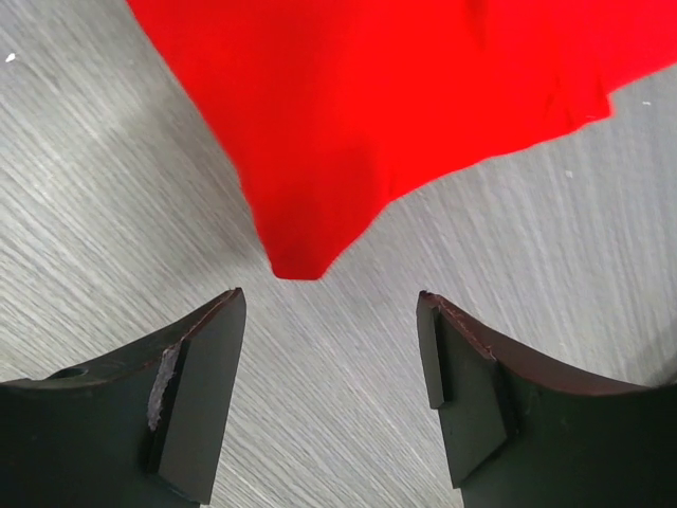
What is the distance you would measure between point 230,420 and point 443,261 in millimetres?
143

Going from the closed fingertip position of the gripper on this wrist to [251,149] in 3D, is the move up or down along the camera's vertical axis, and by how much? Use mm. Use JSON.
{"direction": "up", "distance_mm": 60}

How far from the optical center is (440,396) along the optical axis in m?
0.125

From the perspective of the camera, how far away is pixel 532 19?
17.9 centimetres

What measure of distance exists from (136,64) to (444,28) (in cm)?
12.4

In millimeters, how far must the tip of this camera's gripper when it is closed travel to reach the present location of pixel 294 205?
50

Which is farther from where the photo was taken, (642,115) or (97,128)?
(642,115)

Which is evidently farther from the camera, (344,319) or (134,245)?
(344,319)

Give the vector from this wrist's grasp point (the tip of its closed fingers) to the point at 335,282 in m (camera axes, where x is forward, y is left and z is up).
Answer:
(0.061, -0.001, 0.004)

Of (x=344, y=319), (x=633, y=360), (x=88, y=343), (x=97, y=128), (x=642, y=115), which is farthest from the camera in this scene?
(x=633, y=360)

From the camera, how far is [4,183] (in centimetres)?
14.9

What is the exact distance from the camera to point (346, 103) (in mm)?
170

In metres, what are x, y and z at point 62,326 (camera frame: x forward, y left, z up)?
(0.172, 0.116, -0.031)

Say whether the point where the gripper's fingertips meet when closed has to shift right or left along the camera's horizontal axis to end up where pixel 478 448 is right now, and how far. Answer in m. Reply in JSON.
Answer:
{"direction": "right", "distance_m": 0.034}

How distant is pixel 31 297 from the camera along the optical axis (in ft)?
0.539

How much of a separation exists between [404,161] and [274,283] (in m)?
0.084

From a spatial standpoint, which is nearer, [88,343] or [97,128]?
[97,128]

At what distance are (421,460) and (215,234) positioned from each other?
0.695 ft

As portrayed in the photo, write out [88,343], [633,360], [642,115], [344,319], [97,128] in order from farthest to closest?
[633,360] → [642,115] → [344,319] → [88,343] → [97,128]

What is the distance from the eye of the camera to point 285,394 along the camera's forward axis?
0.732 ft

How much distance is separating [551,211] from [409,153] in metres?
0.112

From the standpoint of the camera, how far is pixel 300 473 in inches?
9.72

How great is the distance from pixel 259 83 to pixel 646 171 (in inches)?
9.89

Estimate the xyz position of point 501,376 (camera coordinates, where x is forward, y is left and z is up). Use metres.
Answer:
(0.080, -0.032, -0.024)

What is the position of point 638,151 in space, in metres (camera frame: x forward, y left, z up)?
(0.255, -0.186, 0.063)

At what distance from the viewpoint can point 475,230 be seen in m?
0.231

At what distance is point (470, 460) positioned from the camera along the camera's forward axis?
0.098 metres
